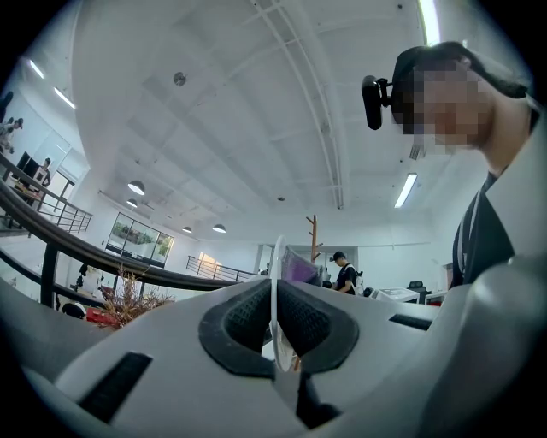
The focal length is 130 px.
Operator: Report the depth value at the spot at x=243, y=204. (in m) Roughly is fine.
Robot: 5.4 metres
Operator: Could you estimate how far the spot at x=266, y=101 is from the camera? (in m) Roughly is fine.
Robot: 1.8 metres
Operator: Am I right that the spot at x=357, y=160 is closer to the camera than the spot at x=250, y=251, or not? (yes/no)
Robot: yes
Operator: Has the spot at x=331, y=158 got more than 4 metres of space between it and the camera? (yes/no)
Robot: no
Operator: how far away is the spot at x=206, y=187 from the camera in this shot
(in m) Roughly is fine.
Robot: 4.4 metres
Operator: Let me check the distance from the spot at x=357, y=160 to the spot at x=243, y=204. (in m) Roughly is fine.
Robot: 4.4 metres
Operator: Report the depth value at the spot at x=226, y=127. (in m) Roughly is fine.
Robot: 2.4 metres
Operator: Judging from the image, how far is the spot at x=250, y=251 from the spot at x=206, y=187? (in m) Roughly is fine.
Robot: 3.0 metres
